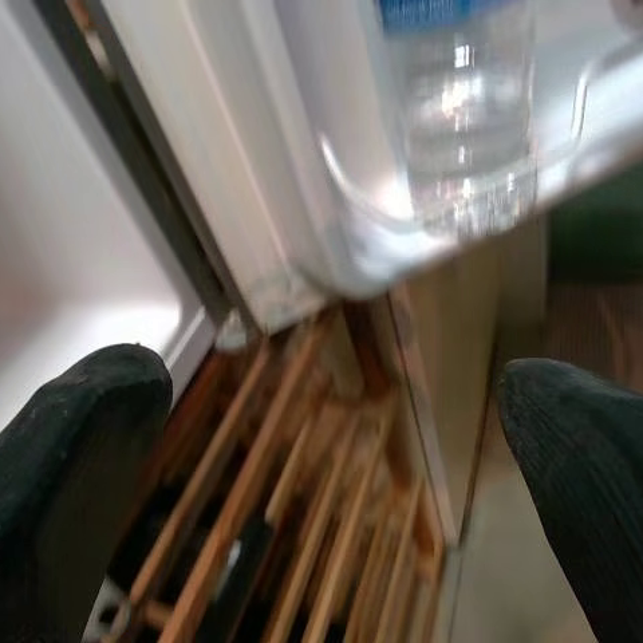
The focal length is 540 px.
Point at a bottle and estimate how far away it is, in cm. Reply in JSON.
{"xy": [458, 52], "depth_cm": 21.5}
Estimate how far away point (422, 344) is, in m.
0.515
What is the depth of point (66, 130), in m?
0.278
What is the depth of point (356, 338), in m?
0.495
